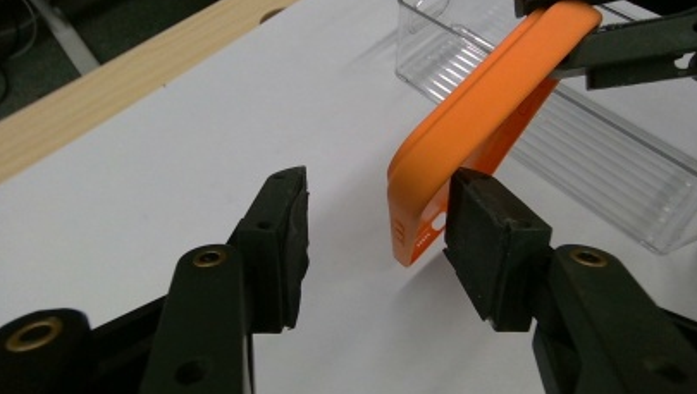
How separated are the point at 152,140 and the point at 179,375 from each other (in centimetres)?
31.6

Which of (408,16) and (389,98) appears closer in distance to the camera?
(408,16)

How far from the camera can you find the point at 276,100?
333mm

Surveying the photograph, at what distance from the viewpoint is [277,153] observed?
0.306 m

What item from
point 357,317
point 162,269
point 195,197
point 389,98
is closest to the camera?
point 357,317

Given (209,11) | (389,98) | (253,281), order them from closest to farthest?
(253,281)
(389,98)
(209,11)

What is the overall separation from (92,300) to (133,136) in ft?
0.456

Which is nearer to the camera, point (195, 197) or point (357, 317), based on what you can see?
point (357, 317)

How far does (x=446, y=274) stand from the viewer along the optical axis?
0.253 m

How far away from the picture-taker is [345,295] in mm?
250

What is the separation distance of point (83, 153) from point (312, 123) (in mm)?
194

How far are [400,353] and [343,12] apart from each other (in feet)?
1.076

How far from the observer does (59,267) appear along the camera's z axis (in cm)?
26.8

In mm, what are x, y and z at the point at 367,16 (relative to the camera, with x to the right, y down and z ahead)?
(20, -184, 380)

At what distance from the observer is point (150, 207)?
0.945 ft

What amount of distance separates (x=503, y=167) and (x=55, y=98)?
1.410 ft

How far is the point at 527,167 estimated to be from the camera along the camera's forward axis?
28.9 centimetres

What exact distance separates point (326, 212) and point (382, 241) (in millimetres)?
48

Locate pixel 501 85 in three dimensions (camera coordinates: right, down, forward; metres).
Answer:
(0.040, -0.029, 0.097)

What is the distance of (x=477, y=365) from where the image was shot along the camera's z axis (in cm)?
22.5

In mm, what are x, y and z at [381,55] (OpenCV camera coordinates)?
(31, -134, 353)

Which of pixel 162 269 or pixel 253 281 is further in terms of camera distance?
pixel 162 269

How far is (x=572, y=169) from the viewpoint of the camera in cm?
28.5
